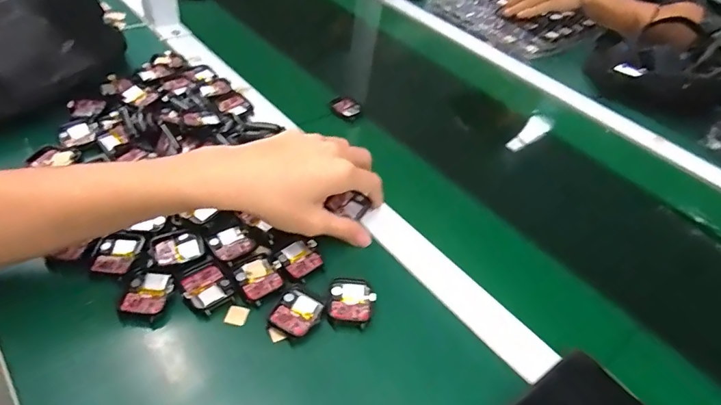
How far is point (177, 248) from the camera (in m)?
0.398
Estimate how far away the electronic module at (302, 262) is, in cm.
40.6
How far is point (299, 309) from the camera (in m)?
0.365
